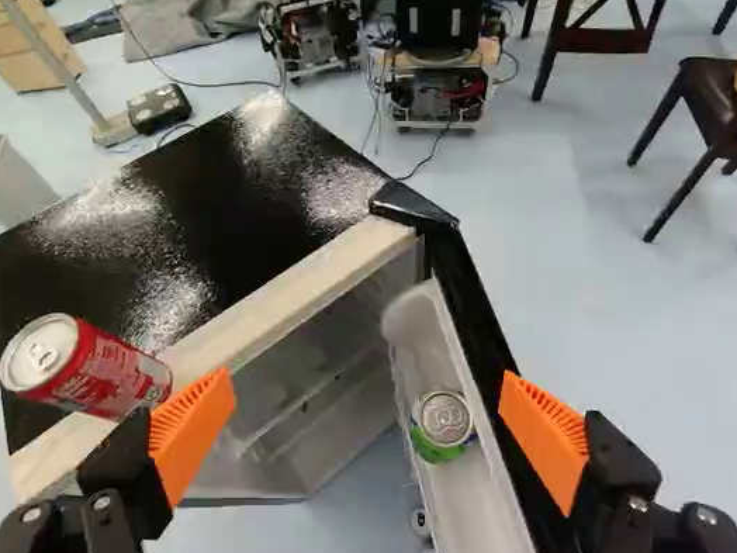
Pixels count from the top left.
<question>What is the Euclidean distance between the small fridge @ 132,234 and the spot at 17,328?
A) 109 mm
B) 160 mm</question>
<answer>B)</answer>
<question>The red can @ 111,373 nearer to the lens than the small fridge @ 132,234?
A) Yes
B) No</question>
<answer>A)</answer>
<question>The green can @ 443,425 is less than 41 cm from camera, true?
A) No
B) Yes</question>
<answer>B)</answer>
